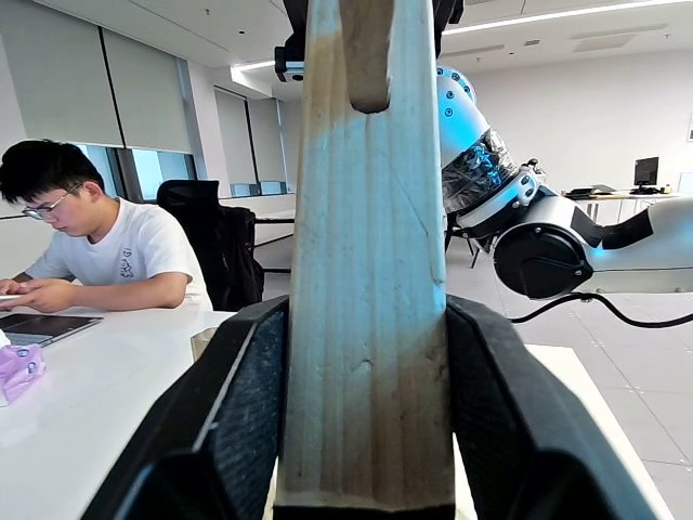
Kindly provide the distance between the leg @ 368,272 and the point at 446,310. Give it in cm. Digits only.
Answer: 2.1
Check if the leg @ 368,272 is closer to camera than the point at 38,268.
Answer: yes
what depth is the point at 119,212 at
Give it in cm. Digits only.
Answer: 100.9
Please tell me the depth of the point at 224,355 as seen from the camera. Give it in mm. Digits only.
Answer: 63
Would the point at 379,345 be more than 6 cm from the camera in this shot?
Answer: yes
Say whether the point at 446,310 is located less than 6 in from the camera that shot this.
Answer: yes
